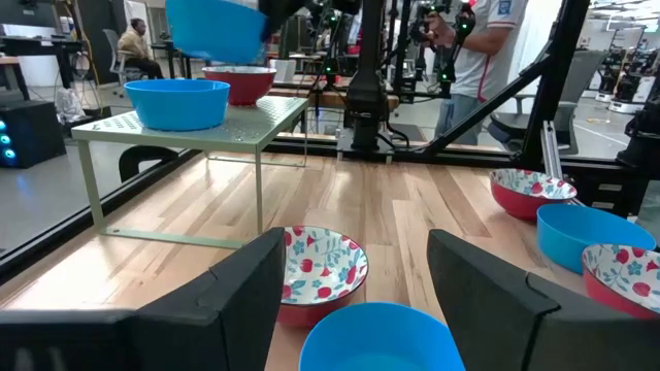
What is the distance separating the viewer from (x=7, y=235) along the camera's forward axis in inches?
72.42

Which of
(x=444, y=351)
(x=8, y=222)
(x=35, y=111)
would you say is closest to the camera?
(x=444, y=351)

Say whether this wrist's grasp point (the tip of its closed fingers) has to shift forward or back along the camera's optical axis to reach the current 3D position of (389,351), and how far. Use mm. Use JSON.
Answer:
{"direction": "forward", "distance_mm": 157}

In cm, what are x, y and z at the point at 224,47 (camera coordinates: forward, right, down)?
(36.9, -12.1, -15.6)

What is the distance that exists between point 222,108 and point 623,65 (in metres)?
4.385

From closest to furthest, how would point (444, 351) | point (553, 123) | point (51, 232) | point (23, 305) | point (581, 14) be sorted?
point (444, 351)
point (23, 305)
point (51, 232)
point (581, 14)
point (553, 123)

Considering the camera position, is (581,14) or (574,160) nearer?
(581,14)

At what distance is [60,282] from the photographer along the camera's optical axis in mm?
347

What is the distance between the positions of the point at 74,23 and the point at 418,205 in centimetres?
447.1

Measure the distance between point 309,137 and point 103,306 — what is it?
59.1cm

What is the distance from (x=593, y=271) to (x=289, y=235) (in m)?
0.311

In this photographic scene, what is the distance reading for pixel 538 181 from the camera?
0.556 metres

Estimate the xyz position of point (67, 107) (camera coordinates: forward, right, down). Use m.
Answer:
(3.476, -2.792, -0.852)

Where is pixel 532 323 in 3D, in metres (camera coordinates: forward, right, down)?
(0.061, 0.037, 0.025)

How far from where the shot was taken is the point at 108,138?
36.5cm

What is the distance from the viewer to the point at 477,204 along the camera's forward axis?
563mm

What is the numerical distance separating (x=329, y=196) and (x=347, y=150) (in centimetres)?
20.5

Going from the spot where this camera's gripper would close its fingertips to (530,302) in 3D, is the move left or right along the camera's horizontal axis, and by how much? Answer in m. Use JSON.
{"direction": "right", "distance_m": 0.027}

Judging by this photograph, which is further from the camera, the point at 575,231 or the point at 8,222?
the point at 8,222

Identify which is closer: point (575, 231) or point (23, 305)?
point (23, 305)

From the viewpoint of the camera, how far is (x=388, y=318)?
10.43 inches

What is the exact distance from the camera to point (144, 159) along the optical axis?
618mm

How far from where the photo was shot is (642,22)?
3.195 metres

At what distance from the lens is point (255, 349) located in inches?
2.99

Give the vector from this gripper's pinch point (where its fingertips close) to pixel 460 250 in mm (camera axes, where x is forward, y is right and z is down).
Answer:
(-21, 24, -2)

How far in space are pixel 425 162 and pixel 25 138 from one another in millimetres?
3484

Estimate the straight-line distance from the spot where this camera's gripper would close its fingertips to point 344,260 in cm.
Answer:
23.0
